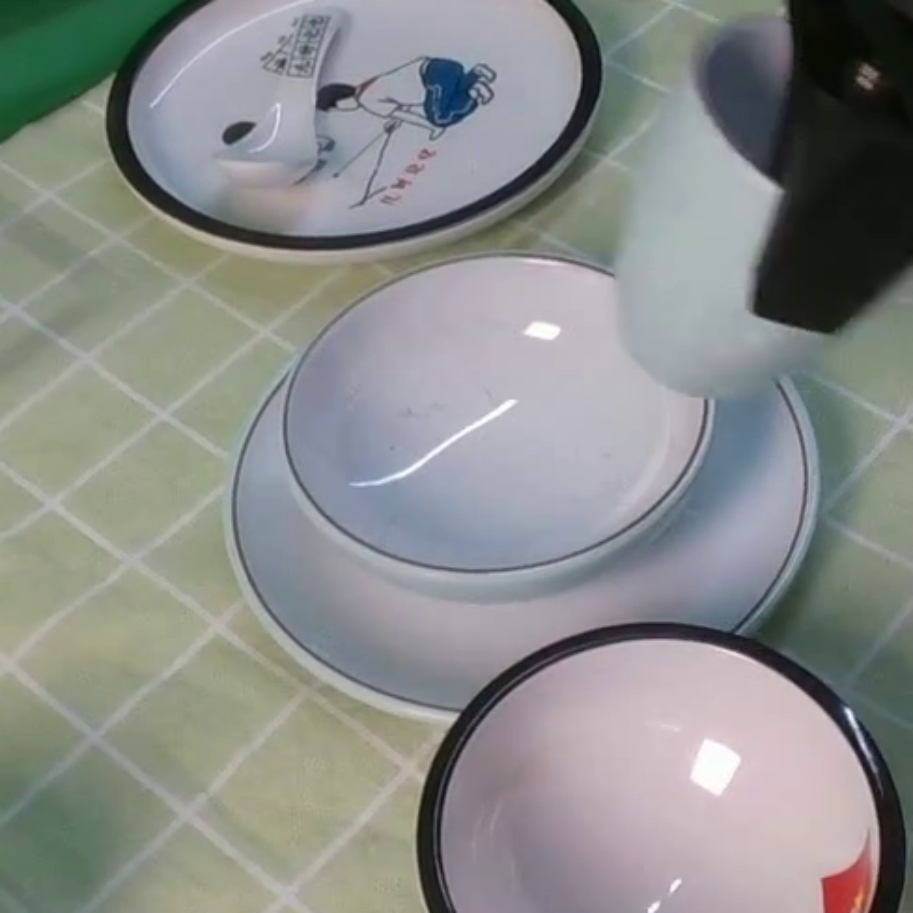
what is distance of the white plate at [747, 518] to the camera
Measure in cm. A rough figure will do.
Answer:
51 cm
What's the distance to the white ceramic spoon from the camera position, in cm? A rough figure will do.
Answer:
65 cm
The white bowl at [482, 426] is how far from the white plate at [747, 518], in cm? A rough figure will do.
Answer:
9 cm
